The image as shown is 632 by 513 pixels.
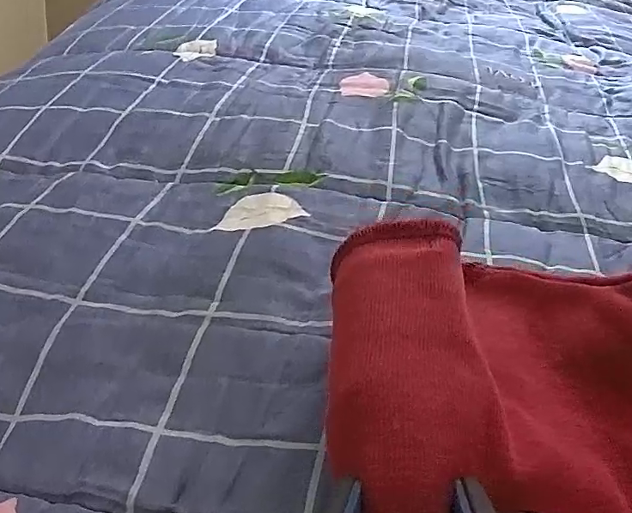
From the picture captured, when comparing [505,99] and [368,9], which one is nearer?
[505,99]

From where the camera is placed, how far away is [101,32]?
2.005 ft

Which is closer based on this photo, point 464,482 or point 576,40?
point 464,482

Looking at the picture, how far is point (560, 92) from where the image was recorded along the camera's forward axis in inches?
22.89

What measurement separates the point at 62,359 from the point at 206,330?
69 millimetres

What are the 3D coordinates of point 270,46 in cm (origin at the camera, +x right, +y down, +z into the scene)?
(-4.7, -20.0, 58.6)

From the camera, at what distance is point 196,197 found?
1.227 ft

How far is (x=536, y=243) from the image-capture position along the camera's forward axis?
36.9cm

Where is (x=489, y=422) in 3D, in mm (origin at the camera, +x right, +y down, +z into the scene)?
(47, 45, 165)

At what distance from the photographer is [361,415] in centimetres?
16.0

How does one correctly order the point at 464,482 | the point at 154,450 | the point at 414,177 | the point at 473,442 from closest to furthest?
the point at 464,482 < the point at 473,442 < the point at 154,450 < the point at 414,177

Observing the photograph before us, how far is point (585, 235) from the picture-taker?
1.259 feet

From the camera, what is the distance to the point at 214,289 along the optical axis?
1.029ft

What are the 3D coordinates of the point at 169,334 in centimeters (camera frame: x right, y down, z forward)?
(-6.8, 3.5, 28.8)

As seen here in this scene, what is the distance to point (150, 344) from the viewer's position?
28.2 centimetres

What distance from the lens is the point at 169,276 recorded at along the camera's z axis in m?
0.320

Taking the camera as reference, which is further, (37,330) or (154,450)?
(37,330)

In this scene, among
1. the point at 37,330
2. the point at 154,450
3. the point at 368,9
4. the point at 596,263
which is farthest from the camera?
the point at 368,9

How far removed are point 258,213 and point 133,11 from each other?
430 millimetres

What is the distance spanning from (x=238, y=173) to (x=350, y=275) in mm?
213

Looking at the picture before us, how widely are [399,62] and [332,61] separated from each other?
6.3 cm

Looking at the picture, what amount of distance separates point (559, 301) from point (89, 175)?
11.34 inches

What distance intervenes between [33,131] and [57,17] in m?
1.585
